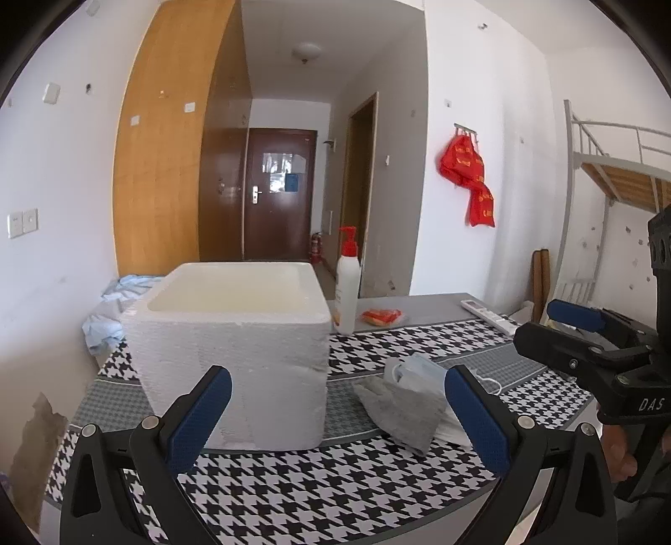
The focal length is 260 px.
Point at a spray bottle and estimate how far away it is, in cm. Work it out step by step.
Position in the image: (348, 271)
Endpoints: (345, 334), (351, 226)
Apparent size = sqrt((351 - 345)^2 + (334 - 226)^2) = 108 px
True size: about 20.0 cm
Depth = focal length * true size / apparent size = 260 * 20.0 / 108 = 48.1 cm
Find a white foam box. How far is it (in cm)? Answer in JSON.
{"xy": [259, 320], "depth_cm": 18.0}
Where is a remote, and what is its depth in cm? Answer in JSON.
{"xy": [474, 307], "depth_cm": 61.9}
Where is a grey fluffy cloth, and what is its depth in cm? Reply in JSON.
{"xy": [409, 415], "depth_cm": 27.6}
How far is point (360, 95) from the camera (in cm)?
217.0
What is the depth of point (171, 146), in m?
1.03
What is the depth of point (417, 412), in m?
0.28
